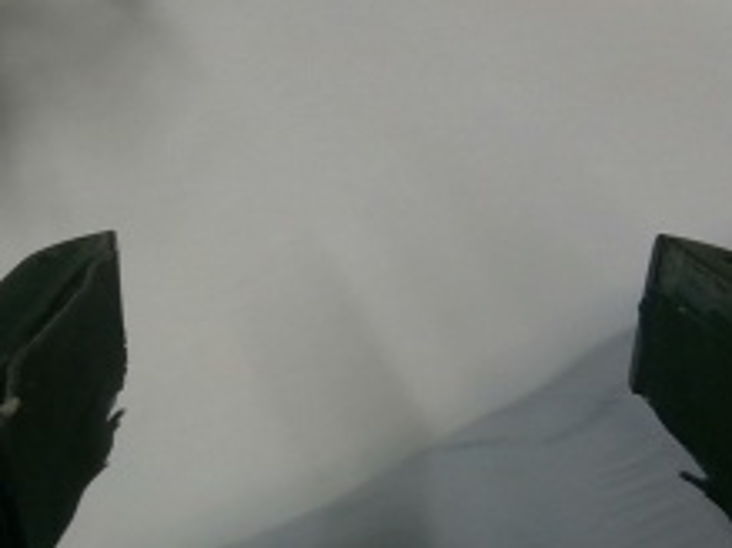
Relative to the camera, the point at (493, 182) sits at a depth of 262 mm.
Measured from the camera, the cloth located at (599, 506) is 180 mm away.
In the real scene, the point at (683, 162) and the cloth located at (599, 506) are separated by 136 mm, point to point.
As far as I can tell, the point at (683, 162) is 261 mm from the camera.
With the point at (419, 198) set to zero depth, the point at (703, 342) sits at -170 mm.
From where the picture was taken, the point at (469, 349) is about 226 mm away.
